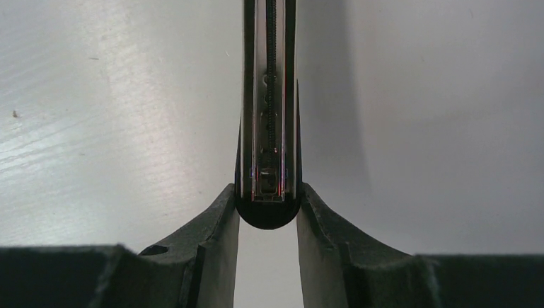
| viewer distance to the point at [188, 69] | 7 inches |
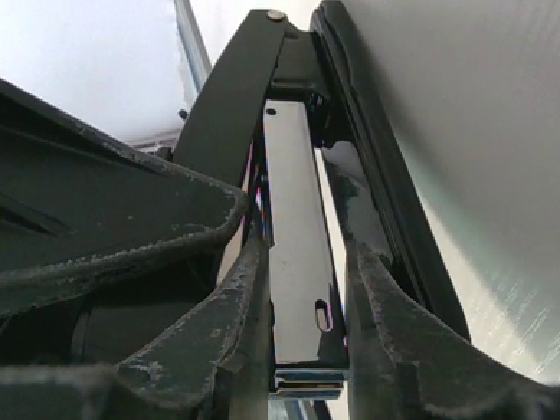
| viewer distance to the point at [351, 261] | 5 inches |
